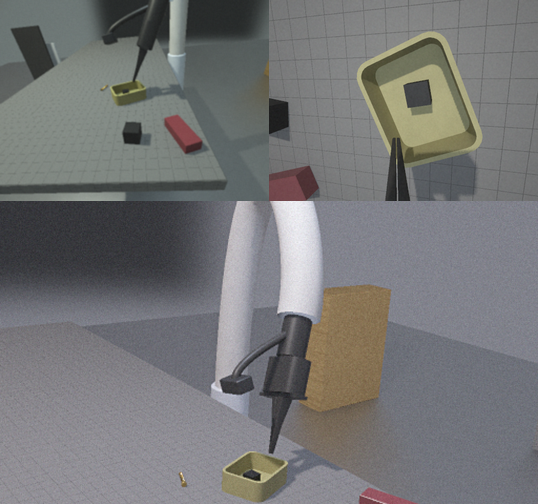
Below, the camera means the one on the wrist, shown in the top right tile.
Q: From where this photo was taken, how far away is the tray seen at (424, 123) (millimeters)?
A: 167 millimeters
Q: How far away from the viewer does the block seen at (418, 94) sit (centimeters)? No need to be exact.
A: 14 centimeters
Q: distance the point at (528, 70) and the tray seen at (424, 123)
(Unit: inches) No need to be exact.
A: 4 inches
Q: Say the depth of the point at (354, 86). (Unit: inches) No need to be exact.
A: 7 inches
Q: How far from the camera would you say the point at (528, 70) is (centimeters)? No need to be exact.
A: 14 centimeters
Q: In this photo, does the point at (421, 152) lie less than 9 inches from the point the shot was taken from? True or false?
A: true
